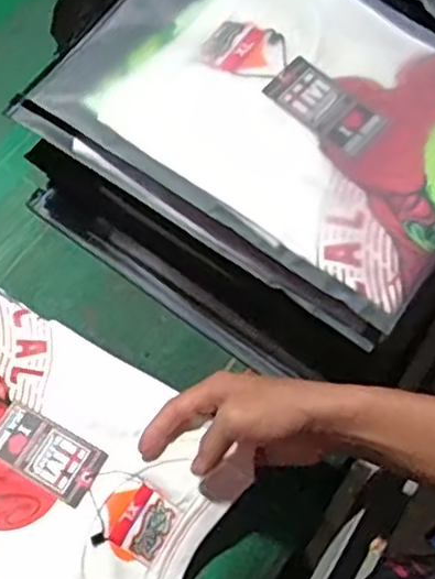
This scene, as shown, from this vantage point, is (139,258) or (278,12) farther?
(139,258)

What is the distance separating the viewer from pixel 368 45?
58.2 cm

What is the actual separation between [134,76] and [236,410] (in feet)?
0.90

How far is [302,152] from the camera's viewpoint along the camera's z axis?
545 millimetres

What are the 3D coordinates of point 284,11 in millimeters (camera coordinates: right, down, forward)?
(53, -223, 583)

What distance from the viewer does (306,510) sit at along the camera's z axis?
586 millimetres

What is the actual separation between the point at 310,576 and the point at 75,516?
0.644 feet

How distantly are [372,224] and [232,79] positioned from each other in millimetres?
156

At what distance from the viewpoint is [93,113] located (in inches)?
21.96

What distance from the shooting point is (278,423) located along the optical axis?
497 mm

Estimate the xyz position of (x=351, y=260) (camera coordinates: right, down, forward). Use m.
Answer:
(0.094, -0.021, 0.519)

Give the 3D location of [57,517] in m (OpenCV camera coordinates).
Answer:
(-0.123, 0.176, 0.548)

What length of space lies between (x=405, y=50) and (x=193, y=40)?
17.0cm

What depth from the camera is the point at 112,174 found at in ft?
1.83

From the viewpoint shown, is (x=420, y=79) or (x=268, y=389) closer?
(x=268, y=389)

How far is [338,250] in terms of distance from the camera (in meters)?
0.52

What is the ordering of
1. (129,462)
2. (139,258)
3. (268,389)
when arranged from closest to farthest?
(268,389)
(129,462)
(139,258)

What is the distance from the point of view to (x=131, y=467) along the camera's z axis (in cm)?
56.5

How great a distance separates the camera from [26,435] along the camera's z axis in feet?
1.88

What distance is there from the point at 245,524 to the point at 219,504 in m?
0.05

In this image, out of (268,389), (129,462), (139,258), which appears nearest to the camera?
(268,389)

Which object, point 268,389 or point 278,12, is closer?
point 268,389

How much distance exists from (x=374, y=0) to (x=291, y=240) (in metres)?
0.24
